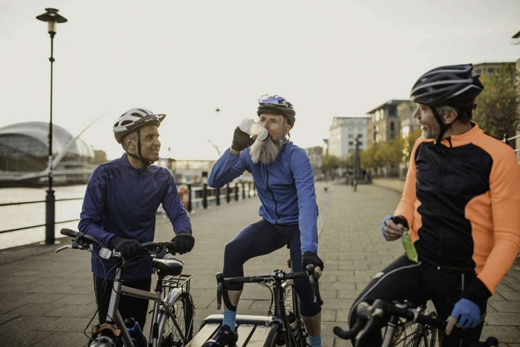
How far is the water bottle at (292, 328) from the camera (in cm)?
287.7
